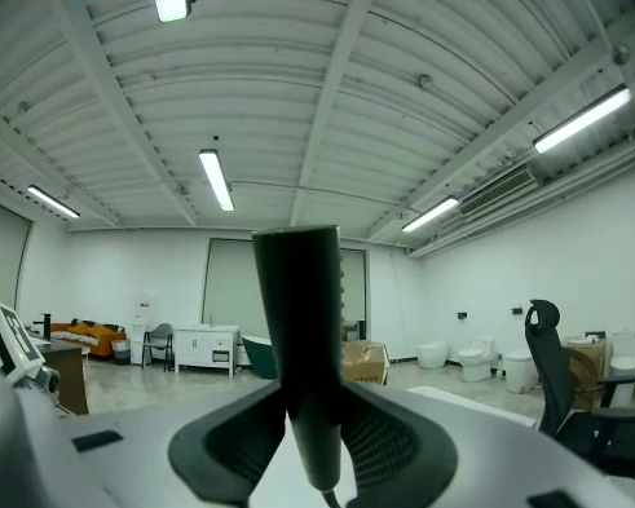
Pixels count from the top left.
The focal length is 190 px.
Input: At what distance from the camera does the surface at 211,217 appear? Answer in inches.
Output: 137.3 inches
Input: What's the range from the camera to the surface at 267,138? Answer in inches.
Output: 78.3 inches
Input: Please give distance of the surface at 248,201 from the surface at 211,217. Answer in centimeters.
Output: 98.6 centimeters
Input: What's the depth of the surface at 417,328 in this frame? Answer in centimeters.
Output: 396.6 centimeters
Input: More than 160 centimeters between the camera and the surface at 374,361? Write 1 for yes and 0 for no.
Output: 1
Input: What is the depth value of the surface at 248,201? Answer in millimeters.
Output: 3122 millimeters
